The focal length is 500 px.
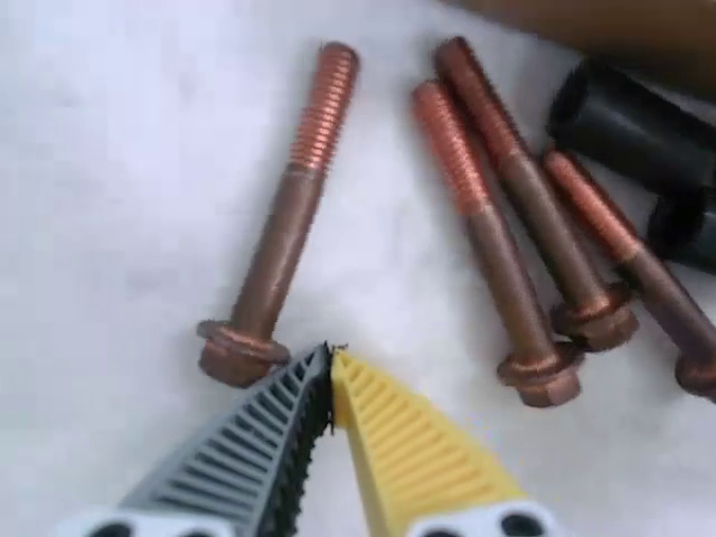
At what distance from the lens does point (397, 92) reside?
0.129 meters

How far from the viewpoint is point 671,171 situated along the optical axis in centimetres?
12.7

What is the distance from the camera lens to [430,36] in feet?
0.418

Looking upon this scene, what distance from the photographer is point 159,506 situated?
82 millimetres

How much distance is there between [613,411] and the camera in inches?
5.68

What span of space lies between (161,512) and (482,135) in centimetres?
10.8

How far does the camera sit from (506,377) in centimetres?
13.5

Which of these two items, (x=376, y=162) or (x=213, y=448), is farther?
(x=376, y=162)

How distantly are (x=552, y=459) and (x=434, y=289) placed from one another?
6.0 centimetres

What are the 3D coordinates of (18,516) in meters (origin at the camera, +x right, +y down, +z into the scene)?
(-0.093, 0.067, 0.137)

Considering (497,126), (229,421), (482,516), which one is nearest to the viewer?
(482,516)

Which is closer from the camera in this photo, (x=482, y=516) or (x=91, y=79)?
(x=482, y=516)

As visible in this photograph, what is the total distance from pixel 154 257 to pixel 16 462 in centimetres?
6.7

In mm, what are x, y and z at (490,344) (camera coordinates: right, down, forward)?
(36, 20, 140)

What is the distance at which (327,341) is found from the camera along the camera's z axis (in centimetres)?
13.6

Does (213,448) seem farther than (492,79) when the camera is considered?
No

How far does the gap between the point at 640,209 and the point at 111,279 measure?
0.471 feet

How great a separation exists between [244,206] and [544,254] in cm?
7.9

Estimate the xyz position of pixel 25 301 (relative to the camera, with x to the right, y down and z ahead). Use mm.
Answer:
(-83, 8, 126)

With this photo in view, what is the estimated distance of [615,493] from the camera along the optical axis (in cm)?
14.8

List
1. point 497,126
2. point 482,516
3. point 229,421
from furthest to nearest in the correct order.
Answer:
1. point 497,126
2. point 229,421
3. point 482,516

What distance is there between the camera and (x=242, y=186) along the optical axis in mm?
127

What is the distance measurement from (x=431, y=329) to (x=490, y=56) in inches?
2.87
